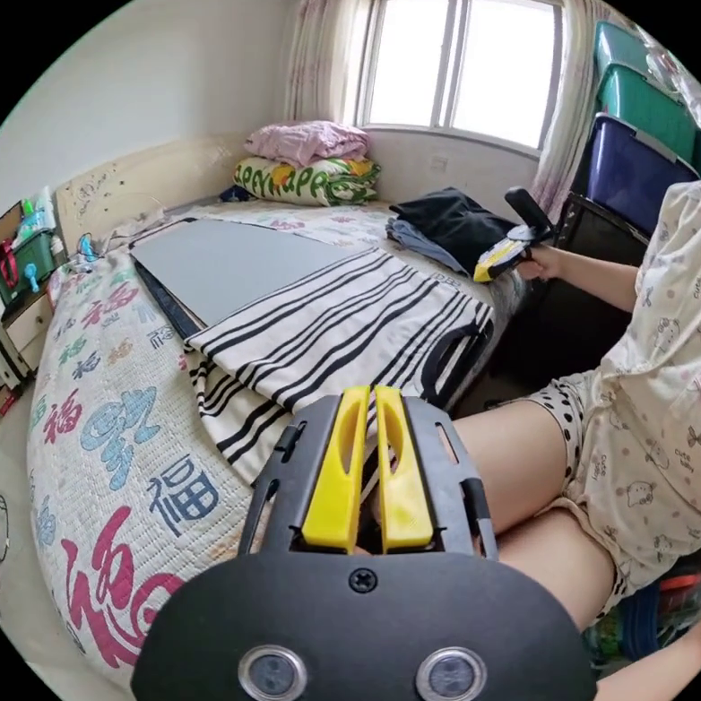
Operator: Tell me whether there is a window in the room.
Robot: Yes, there is a window in the room.
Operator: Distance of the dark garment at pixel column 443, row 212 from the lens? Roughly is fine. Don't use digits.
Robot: Eighty-eight centimetres.
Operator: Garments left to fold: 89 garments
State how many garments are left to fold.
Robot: 89 garments
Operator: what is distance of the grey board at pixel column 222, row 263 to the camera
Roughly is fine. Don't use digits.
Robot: Seventy-six centimetres.
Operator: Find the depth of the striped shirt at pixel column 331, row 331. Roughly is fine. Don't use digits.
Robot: Forty-six centimetres.
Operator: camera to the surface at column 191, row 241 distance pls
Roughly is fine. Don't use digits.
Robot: One hundred two centimetres.
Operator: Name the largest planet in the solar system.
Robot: Jupiter is the largest planet in the solar system.
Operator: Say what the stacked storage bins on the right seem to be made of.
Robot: The stacked bins seem to be made of plastic.
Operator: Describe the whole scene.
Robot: A person in light patterned clothes sits beside a bed in a bright bedroom, holding a black and yellow gripper device. A striped piece of clothing and a flat grey board lie on the bed, with dark folded clothes and a pile of bedding farther back. Curtains hang by the window, and storage bins are stacked on the right.
